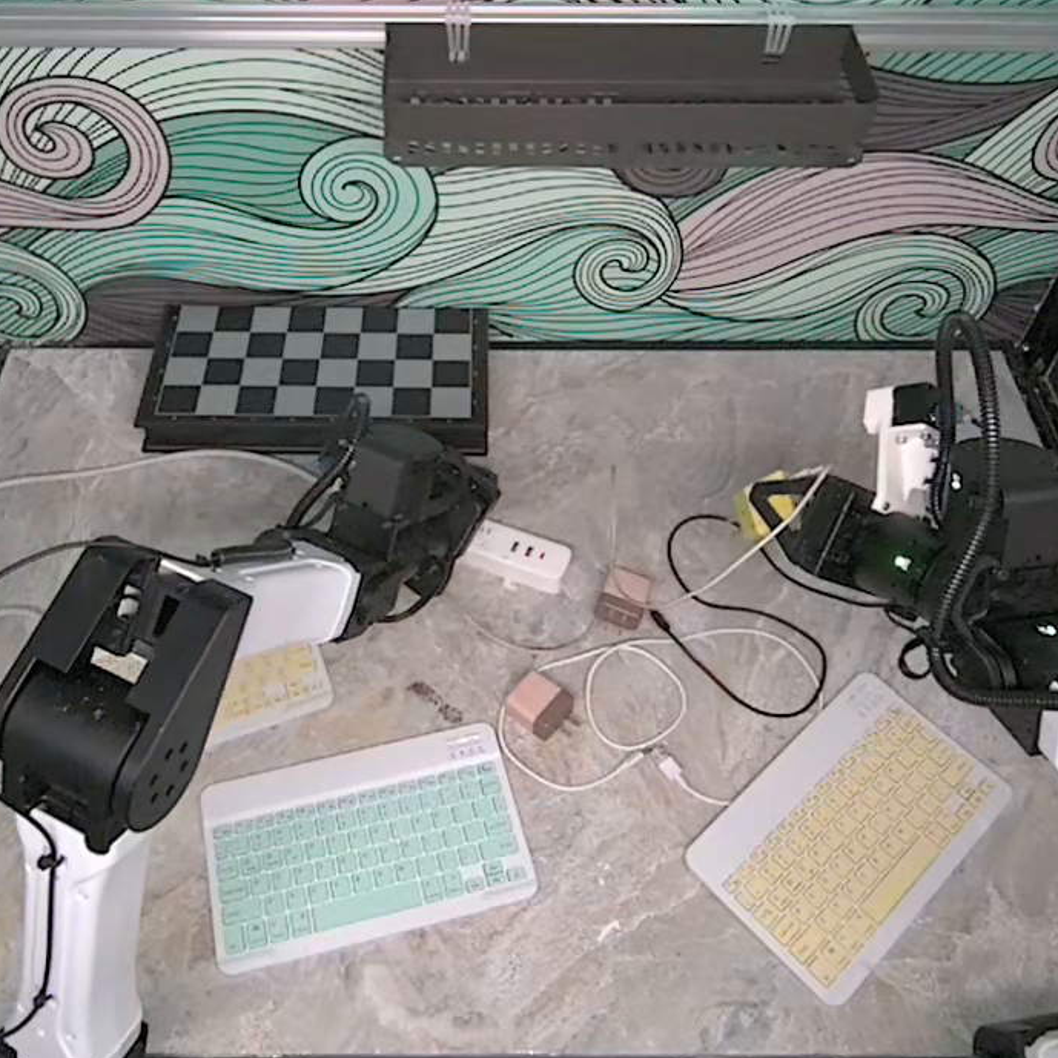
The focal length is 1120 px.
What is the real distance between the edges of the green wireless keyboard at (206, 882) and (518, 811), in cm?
24.9
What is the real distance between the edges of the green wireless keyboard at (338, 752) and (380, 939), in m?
0.15
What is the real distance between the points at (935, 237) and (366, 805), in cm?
82.2
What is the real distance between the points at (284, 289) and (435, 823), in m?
0.61
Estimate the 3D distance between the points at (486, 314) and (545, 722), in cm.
47.5
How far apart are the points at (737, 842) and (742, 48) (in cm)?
66.6
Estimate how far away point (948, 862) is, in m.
0.87
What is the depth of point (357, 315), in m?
1.23
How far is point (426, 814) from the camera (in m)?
0.90
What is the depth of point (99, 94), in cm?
105.1
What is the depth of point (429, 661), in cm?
99.2
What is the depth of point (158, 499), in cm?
111.4
